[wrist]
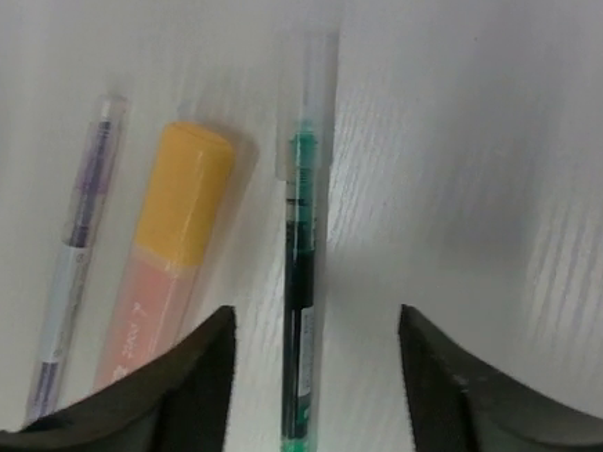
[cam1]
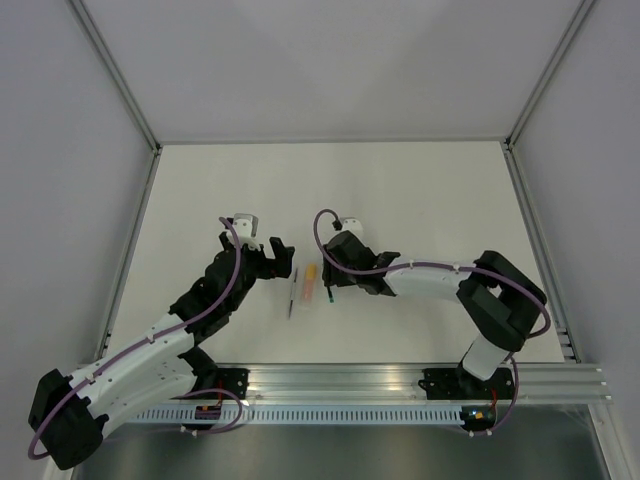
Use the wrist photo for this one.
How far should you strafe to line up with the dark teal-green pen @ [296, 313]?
0.6 centimeters to the left
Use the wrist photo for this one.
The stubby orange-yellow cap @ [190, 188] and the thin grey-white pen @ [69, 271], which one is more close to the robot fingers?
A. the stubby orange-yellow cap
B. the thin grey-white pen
A
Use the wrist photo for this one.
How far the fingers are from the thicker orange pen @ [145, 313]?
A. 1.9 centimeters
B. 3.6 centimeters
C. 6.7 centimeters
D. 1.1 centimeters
C
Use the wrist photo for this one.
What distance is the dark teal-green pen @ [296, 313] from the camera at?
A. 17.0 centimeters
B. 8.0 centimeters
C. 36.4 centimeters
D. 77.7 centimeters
A
